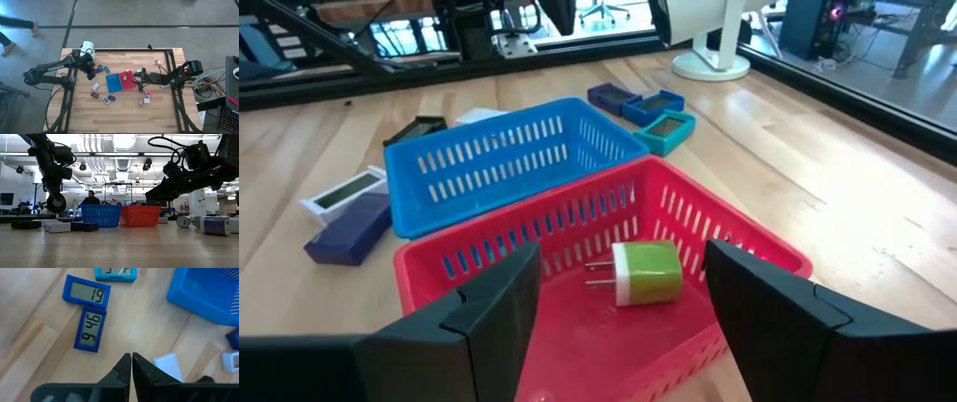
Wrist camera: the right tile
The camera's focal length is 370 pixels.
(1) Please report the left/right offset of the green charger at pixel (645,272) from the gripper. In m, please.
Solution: 0.015 m to the right.
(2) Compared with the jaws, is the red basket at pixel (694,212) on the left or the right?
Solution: Right.
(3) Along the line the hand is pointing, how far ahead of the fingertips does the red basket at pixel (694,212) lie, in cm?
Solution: Roughly 9.3 cm.
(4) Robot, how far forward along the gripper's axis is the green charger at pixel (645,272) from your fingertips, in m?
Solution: Roughly 0.072 m.
